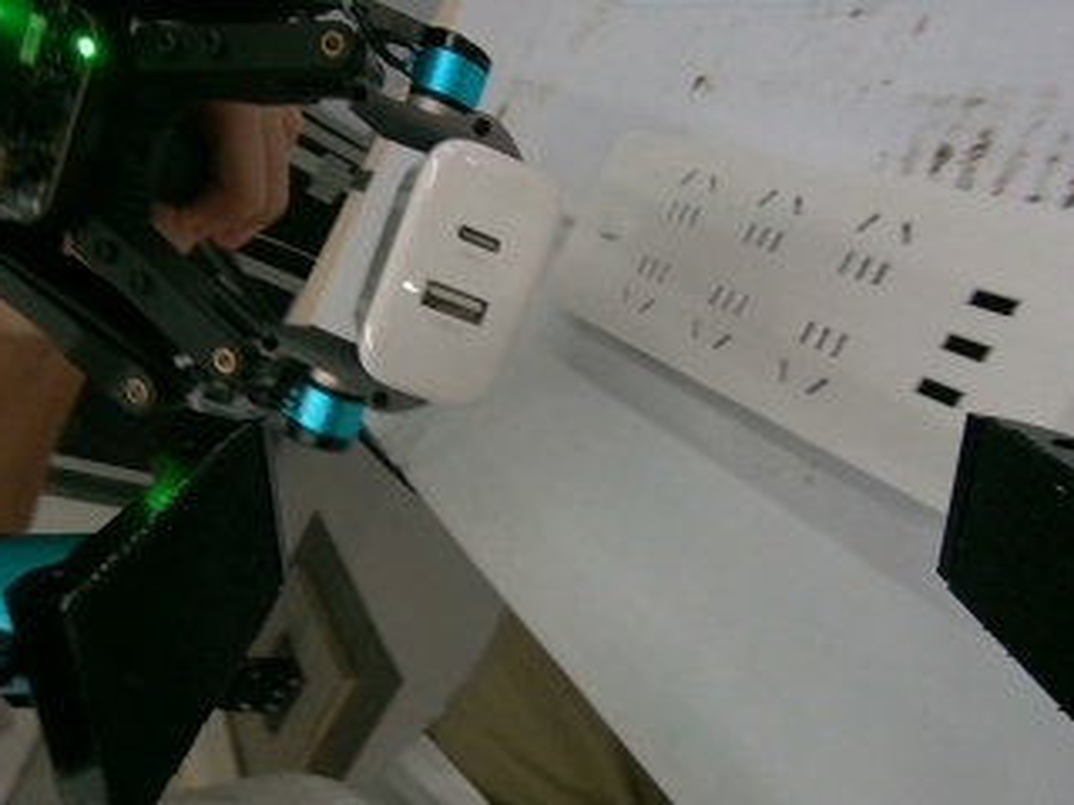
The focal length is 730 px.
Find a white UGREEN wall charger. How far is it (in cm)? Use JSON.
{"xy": [471, 229], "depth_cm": 13.2}
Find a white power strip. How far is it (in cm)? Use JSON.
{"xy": [877, 303], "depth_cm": 22.2}
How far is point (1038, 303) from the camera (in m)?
0.190
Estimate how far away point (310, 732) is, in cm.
178.8
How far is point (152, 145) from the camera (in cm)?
17.4
